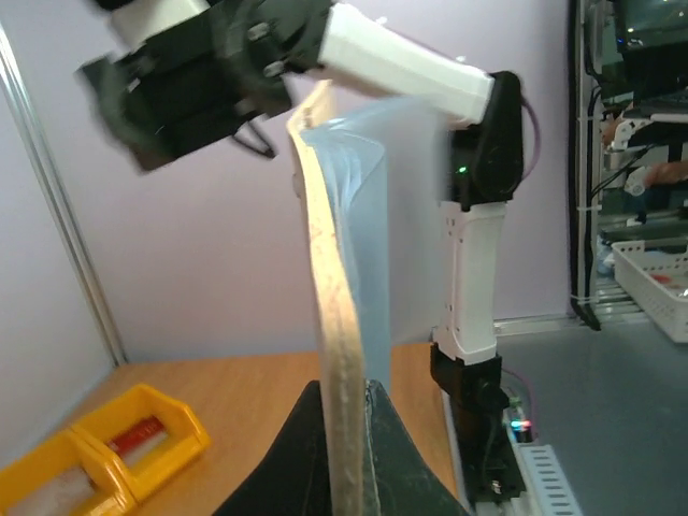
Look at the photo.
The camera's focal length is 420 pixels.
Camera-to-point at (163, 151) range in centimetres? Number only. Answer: 26.0
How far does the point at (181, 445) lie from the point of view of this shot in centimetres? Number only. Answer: 60.7
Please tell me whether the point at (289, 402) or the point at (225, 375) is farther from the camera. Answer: point at (225, 375)
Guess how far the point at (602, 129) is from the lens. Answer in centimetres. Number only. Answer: 69.4
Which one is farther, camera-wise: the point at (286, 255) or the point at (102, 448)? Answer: point at (286, 255)
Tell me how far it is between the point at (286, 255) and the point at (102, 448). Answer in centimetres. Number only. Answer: 44.1
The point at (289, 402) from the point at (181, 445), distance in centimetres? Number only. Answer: 18.9
